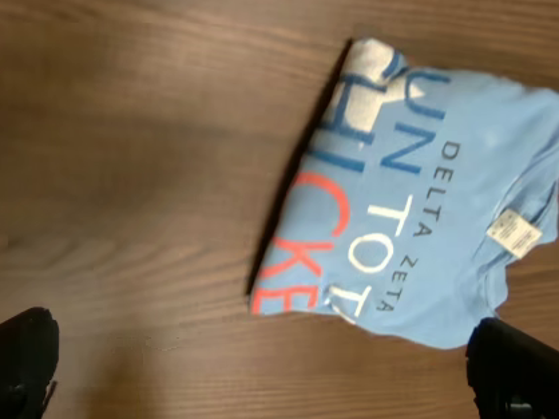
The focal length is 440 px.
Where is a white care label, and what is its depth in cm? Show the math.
Pixel: (512, 232)
Edge pixels: (497, 220), (532, 247)
Apparent span = √((532 − 497)² + (247 − 220)²) = 44 px
Real span ≈ 3.6 cm
Distance from the camera = focal length × real span / apparent span = 440 × 3.6 / 44 = 36.0 cm
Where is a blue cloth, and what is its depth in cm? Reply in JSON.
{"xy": [439, 146], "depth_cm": 30.4}
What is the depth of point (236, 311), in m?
0.350
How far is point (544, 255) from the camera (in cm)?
42.4
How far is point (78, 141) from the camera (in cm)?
28.4
